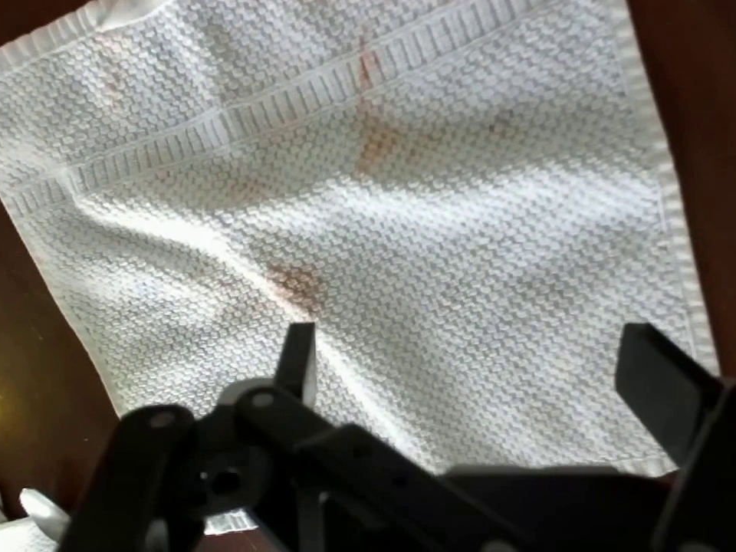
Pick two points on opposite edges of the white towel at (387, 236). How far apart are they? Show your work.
Actual size: about 30.8 cm
Opposite edges: (21, 236), (688, 236)
Apparent size = 688 - 21 = 667 px
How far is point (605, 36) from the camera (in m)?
0.20
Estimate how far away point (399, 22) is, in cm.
21.3
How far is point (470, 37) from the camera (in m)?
0.21
